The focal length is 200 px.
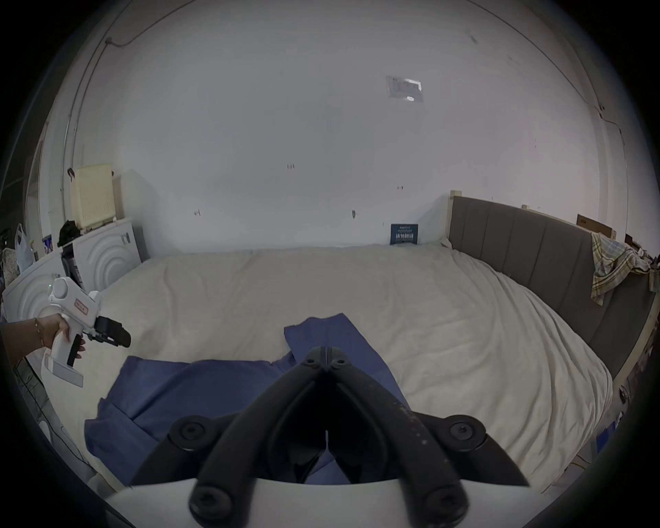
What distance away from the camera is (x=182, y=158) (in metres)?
0.892

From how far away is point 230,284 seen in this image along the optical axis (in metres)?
0.665

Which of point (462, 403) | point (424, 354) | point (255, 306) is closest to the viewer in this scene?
point (462, 403)

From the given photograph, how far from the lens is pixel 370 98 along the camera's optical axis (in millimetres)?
813

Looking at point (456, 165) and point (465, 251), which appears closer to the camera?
point (465, 251)

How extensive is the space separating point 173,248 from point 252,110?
1.068 metres

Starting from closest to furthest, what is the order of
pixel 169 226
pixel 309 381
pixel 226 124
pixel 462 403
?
pixel 309 381 < pixel 462 403 < pixel 226 124 < pixel 169 226

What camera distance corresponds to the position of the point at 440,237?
1.118m

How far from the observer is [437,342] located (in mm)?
377

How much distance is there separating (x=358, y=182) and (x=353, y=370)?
41.60 inches

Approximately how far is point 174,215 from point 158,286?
672 mm

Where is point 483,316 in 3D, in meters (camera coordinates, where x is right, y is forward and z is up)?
(0.419, 0.417, -0.143)

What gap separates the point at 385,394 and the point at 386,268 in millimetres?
728

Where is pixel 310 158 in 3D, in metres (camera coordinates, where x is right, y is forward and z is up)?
(-0.107, 0.950, 0.573)

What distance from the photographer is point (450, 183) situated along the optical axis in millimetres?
993

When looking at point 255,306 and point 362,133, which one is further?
point 362,133

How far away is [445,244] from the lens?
100.8 cm

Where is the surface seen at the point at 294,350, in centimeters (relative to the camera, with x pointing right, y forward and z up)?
(-7.6, 38.6, -18.2)

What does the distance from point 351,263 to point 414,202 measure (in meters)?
0.580

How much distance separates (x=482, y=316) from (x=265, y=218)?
1.097 meters

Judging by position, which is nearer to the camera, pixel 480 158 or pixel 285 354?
pixel 285 354

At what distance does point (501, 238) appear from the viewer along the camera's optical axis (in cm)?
58.6

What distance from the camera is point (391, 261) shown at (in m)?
0.832
